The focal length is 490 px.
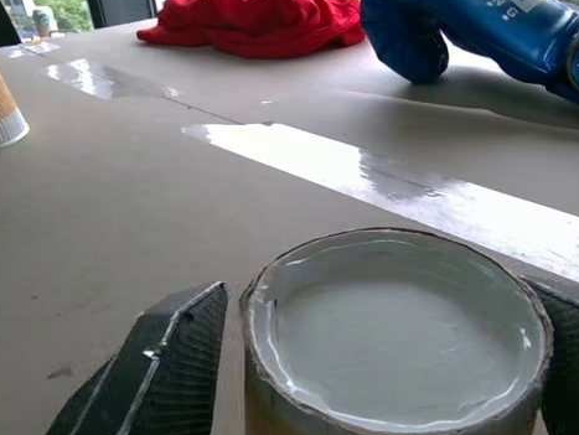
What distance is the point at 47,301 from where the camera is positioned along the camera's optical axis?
21.0cm

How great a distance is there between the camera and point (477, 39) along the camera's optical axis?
0.372 m

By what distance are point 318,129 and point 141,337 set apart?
0.995 ft

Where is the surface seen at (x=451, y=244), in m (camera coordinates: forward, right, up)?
(0.091, 0.030, -0.005)

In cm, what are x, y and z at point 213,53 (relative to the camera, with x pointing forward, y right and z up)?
(58.1, -8.5, 18.6)

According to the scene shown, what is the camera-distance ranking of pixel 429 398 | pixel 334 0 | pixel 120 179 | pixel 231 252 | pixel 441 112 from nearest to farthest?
1. pixel 429 398
2. pixel 231 252
3. pixel 120 179
4. pixel 441 112
5. pixel 334 0

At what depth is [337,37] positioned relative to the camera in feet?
1.836

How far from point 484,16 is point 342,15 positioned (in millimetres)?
223

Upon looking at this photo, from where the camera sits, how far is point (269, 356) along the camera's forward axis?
76mm

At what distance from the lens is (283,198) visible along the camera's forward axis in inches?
10.82

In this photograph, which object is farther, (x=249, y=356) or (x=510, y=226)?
(x=510, y=226)

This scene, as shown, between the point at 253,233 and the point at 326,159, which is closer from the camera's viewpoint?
the point at 253,233

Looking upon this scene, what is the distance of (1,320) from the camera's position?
0.201 meters

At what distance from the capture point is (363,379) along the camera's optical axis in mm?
72

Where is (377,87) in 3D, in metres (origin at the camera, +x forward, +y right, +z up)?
(0.447, 0.080, 0.117)

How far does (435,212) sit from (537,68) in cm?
18.2

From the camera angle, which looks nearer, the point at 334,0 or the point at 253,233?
the point at 253,233

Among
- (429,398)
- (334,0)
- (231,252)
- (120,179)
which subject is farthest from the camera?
(334,0)

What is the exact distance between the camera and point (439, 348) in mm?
76

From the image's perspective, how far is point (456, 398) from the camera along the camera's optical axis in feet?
0.221

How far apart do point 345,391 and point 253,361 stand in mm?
15

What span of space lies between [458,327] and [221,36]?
0.557 m

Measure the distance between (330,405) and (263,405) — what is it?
0.48 inches
